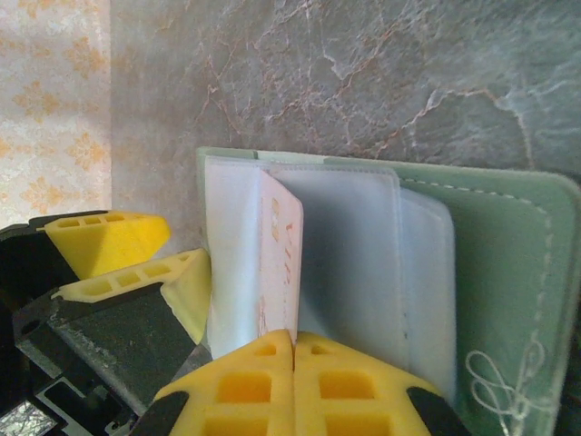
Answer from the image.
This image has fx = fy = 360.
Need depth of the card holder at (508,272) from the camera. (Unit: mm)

61 mm

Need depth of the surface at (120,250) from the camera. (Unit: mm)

203 mm

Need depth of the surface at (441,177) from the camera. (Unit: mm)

71 mm

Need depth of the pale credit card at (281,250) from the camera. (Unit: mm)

99 mm

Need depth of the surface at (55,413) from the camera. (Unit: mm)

127 mm

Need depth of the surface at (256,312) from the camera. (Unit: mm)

138 mm

